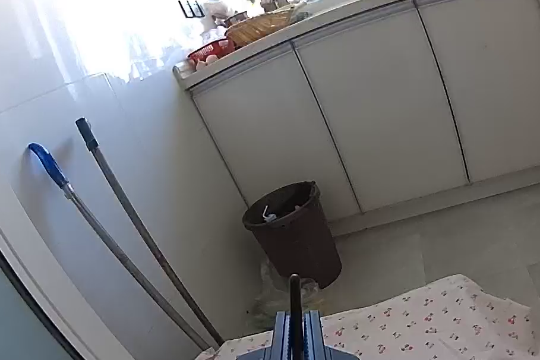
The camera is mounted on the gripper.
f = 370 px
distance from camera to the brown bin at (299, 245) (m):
1.101
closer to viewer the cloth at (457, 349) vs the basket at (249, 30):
cloth
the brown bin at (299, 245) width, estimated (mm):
215
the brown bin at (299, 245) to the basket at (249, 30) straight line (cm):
75.7
